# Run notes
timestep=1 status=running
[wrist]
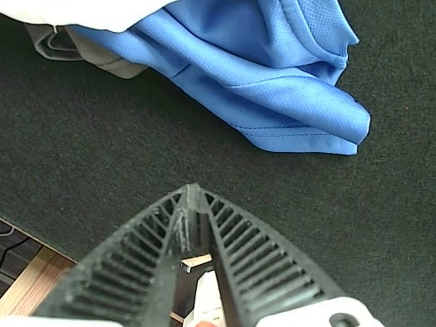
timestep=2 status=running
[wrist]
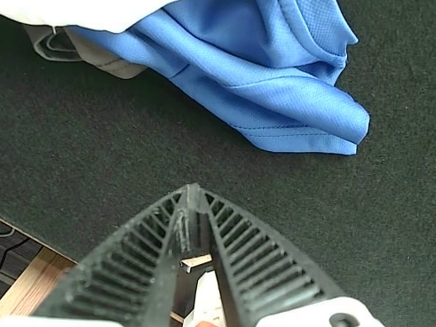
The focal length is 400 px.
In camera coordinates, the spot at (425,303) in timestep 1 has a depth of 313 mm.
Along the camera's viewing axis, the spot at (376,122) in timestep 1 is 278 mm out.
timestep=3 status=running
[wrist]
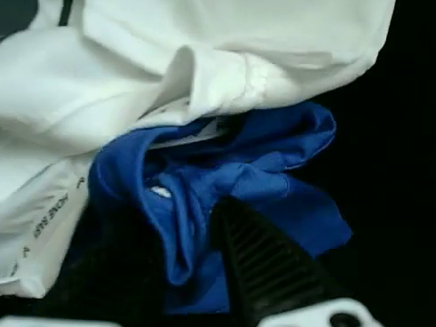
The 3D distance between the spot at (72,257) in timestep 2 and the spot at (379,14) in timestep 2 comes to 278 mm.
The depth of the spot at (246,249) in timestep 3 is 111 mm.
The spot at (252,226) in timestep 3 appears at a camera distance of 120 mm.
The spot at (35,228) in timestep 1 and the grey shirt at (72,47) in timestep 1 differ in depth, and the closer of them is the grey shirt at (72,47) in timestep 1.
